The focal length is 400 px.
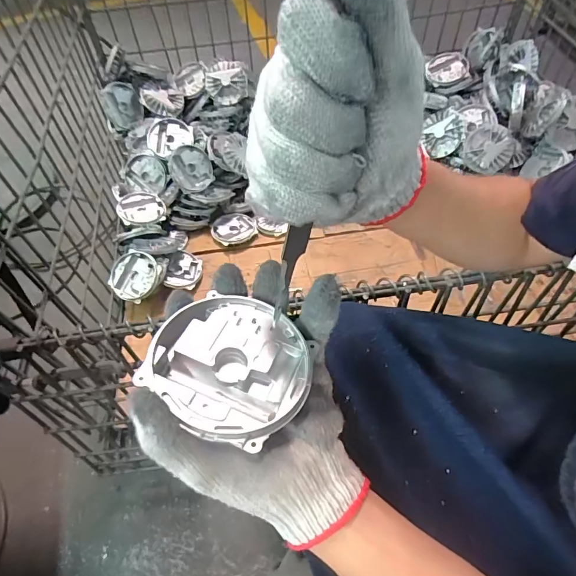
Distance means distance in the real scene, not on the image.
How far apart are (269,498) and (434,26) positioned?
1298 mm

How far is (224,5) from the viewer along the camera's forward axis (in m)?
1.15

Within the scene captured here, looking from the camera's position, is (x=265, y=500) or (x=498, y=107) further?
(x=498, y=107)

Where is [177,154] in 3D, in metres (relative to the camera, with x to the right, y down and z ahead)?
(-0.273, -0.320, 1.008)

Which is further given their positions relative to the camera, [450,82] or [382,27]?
[450,82]

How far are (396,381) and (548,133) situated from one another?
2.789ft

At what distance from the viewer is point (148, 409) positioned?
21.4 centimetres

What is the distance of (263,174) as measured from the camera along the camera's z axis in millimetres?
219

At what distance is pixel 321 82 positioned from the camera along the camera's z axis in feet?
0.62

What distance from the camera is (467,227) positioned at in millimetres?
355

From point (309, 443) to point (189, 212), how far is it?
34.13 inches

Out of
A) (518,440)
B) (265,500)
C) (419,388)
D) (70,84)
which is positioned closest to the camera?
(265,500)

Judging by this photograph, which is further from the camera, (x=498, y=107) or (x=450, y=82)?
(x=450, y=82)

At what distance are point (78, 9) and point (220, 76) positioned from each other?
384mm

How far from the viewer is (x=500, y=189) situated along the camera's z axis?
371 millimetres

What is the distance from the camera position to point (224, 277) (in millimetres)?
302

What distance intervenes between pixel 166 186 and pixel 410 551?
3.167ft

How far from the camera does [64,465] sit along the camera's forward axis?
2.620ft

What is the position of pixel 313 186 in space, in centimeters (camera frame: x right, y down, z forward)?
(1.3, -5.1, 21.2)

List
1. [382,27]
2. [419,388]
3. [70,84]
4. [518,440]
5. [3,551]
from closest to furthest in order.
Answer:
[382,27] < [419,388] < [518,440] < [3,551] < [70,84]

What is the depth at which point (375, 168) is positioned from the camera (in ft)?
0.77

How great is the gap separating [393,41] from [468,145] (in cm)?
91.9

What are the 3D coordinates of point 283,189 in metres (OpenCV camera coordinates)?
(-0.003, -0.050, 0.213)
